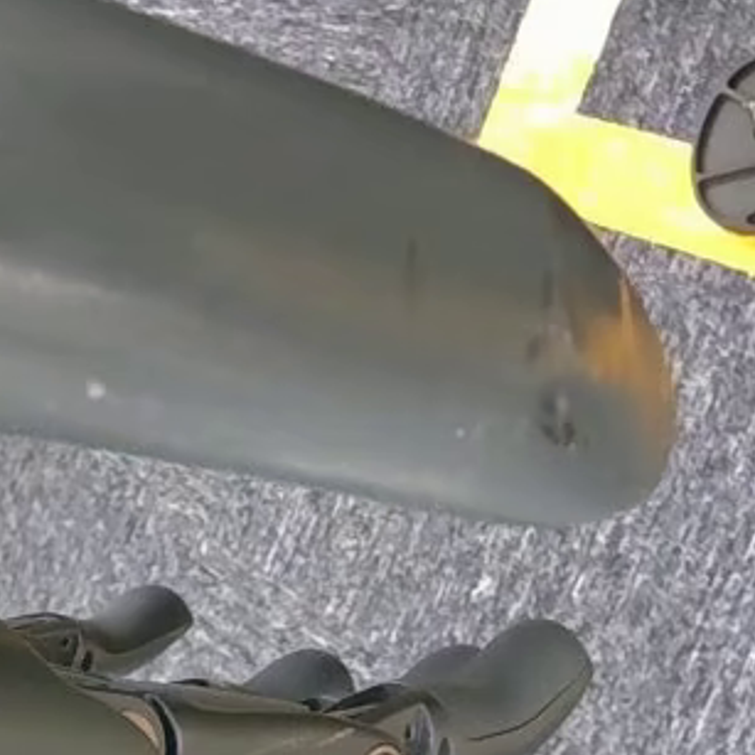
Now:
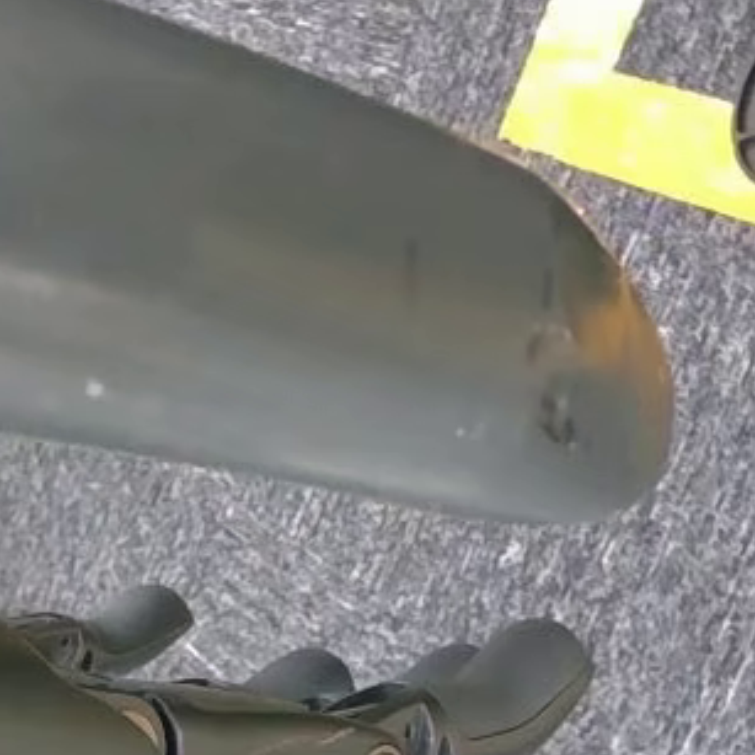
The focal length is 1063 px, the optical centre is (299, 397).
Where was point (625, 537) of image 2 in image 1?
[595, 570]
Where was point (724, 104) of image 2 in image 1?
[683, 145]
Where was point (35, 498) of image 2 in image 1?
[10, 535]
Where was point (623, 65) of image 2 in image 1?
[585, 107]
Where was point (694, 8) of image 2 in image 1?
[653, 52]
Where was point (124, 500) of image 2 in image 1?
[98, 537]
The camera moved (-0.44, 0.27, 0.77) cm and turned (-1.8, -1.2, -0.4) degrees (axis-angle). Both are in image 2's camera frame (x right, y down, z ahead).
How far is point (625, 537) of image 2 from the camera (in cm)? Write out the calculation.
Same point in image 1: (595, 570)
Lens distortion: small
With the camera's turn undone = (595, 570) rotated by (1.8, 1.2, 0.4) degrees = (617, 539)
Parallax in x = 617 - 625 = -8 px, too small to triangulate
Estimated depth ≈ 72.3 cm
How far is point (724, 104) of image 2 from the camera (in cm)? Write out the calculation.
Same point in image 1: (683, 145)
Lens distortion: small
With the camera's turn undone = (683, 145) rotated by (1.8, 1.2, 0.4) degrees = (713, 110)
Parallax in x = 713 - 724 = -11 px
Pixels from centre = 713 - 299 = 414 px
Depth = (focal length * move right - pixels from centre * move ahead) / parallax = (1063 * (-0.44) - 414 * 0.77) / (-11) = (-467.72 - 318.78) / (-11) = -786.5 / (-11) = 71.5 cm
